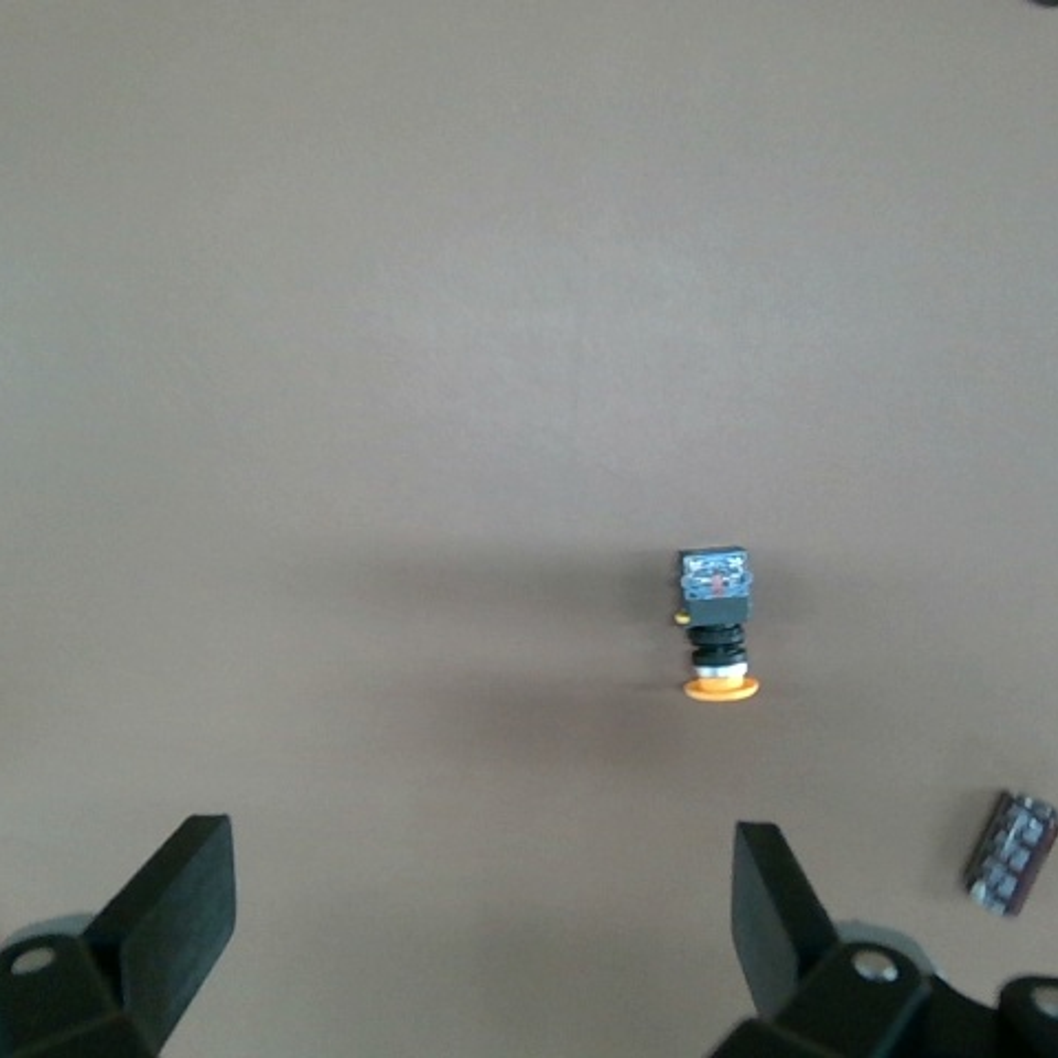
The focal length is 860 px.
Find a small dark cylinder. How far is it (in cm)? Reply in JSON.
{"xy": [1017, 847], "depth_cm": 45.5}
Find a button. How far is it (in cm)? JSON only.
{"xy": [719, 627], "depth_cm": 45.4}
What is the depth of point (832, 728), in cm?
47.9
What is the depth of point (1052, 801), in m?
0.48
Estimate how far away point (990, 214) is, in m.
0.44
